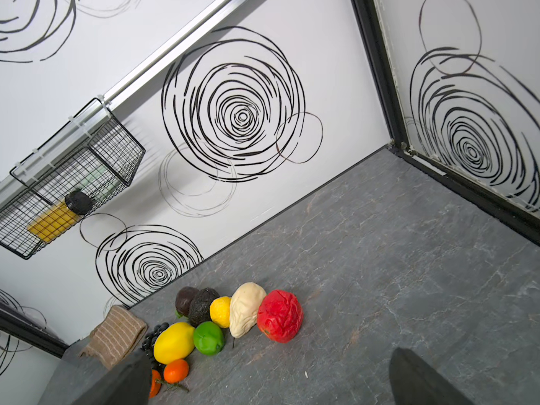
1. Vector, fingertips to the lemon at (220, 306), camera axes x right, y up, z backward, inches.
(-3.7, -4.4, -15.7)
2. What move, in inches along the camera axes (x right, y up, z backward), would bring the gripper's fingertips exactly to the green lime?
(-4.4, -6.0, -14.6)
